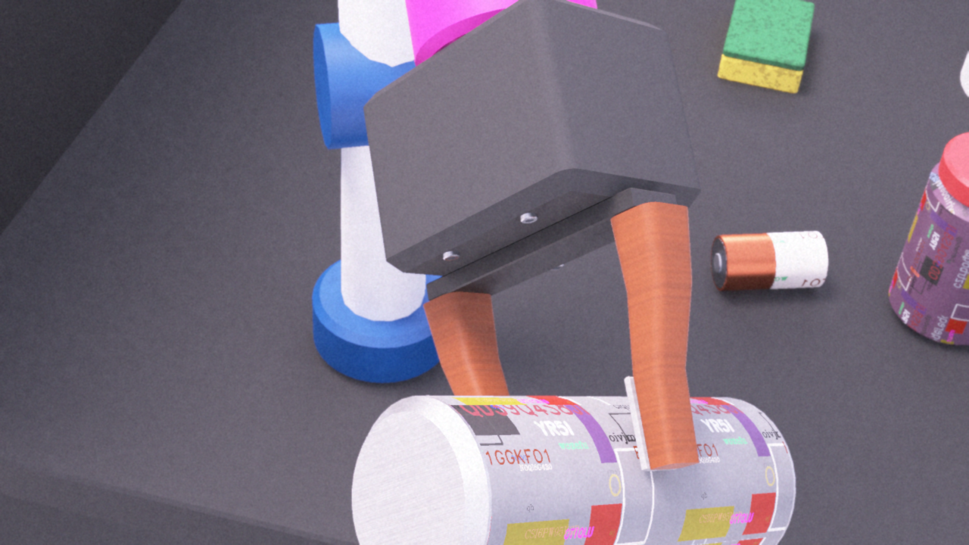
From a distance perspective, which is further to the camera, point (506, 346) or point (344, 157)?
point (506, 346)

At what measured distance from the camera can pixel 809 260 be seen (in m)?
0.810

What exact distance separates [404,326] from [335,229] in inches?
5.09

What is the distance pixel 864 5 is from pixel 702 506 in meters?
0.780

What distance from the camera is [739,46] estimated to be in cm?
97.8

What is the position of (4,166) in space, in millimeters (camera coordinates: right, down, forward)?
(-280, -61, 807)

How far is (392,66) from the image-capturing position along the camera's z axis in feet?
2.078

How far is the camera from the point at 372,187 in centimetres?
67.8

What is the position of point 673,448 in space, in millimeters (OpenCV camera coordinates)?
(50, 47, 367)

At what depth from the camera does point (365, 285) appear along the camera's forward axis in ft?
2.377

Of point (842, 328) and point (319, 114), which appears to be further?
point (842, 328)

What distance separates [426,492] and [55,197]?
0.570 m

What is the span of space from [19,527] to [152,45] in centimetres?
34.3

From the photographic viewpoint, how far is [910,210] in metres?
0.895

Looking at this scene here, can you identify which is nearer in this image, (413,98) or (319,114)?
(413,98)

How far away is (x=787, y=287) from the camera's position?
0.821 m

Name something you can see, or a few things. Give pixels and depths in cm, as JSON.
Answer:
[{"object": "battery", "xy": [768, 261], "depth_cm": 80.7}, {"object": "sponge", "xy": [768, 43], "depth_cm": 98.4}]

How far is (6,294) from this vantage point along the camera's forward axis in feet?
2.573
